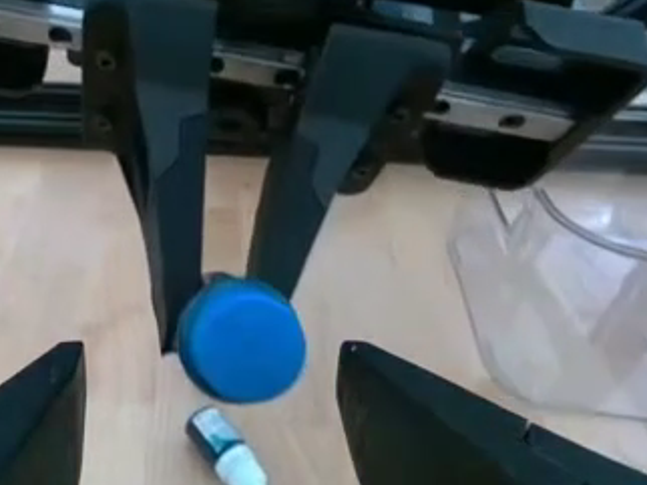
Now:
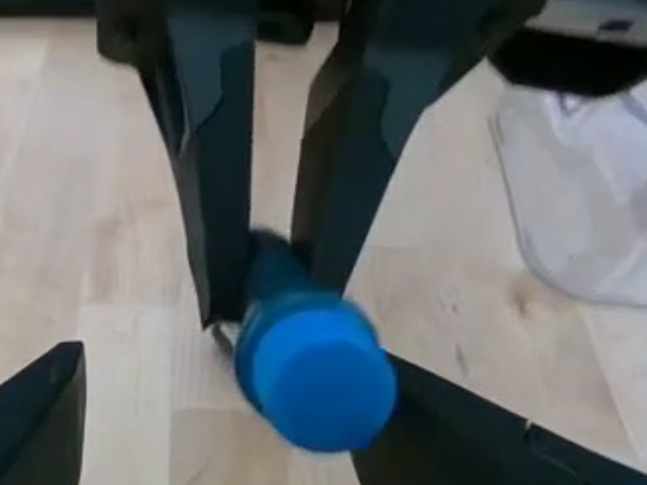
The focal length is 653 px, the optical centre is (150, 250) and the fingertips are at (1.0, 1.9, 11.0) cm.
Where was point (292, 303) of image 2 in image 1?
[219, 287]
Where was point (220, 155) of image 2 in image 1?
[176, 200]
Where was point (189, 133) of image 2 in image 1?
[152, 186]
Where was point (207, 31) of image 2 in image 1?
[169, 101]
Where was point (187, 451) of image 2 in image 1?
out of view
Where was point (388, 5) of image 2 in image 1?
[313, 84]
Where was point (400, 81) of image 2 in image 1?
[327, 144]
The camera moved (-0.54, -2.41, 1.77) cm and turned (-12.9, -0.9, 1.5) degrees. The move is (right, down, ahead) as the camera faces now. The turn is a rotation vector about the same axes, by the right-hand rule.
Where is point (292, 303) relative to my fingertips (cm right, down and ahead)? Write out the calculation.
Same point in image 1: (219, 287)
Lens distortion: small
Without the rotation = (219, 287) rotated by (12.9, 0.9, -1.5) degrees = (229, 137)
Parallax in y = 137 − 303 = -166 px
Pixels from centre = 137 − 250 = -113 px
Depth = (focal length × move down − pixels from centre × move ahead) / parallax = (653 × (-2.41) − (-113) × 1.77) / (-166) = (-1573.73 − (-200.01)) / (-166) = -1373.72 / (-166) = 8.3 cm
Right of the camera = (x − centre x) × depth / focal length = (292 − 150) × 8.3 / 653 = 1.8 cm
Down from the camera = (y − centre y) × depth / focal length = (303 − 250) × 8.3 / 653 = 0.7 cm
From the fingertips = (right, down, depth) − fingertips = (1.8, 0.7, 8.3) − (1.0, 1.9, 11.0) = (0.8, -1.2, -2.7) cm
Between the fingers? no
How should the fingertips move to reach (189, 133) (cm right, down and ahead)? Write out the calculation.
Same point in image 1: (152, 186)
Lens distortion: small
Without the rotation = (152, 186) rotated by (12.9, 0.9, -1.5) degrees = (159, 31)
Parallax in y = 31 − 133 = -102 px
Pixels from centre = 31 − 250 = -219 px
Depth = (focal length × move down − pixels from centre × move ahead) / parallax = (653 × (-2.41) − (-219) × 1.77) / (-102) = (-1573.73 − (-387.63)) / (-102) = -1186.1 / (-102) = 11.6 cm
Right of the camera = (x − centre x) × depth / focal length = (189 − 150) × 11.6 / 653 = 0.7 cm
Down from the camera = (y − centre y) × depth / focal length = (133 − 250) × 11.6 / 653 = -2.1 cm
From the fingertips = (right, down, depth) − fingertips = (0.7, -2.1, 11.6) − (1.0, 1.9, 11.0) = (-0.3, -4.0, 0.6) cm
Between the fingers? no
